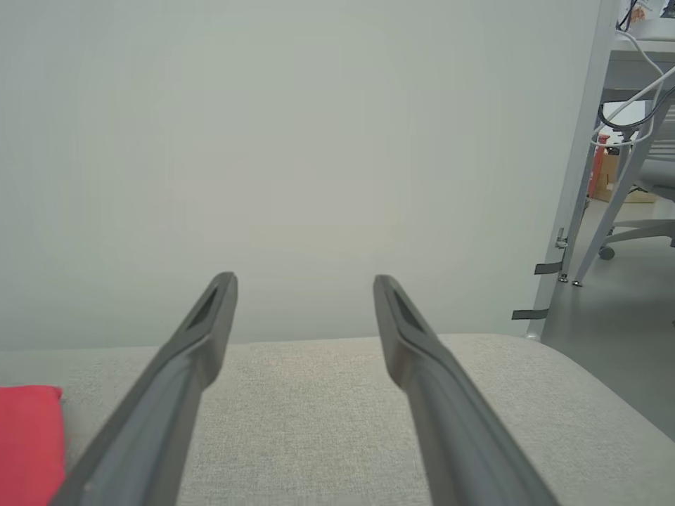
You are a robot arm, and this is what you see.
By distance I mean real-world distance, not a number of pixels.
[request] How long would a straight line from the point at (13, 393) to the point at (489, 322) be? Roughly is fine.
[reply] 686 millimeters.
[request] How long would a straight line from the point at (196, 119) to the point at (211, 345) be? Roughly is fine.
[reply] 493 millimeters.
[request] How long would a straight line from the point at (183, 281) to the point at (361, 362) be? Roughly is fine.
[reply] 354 millimeters.
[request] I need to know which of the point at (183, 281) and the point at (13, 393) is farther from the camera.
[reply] The point at (183, 281).
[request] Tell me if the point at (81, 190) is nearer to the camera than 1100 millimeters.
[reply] Yes.
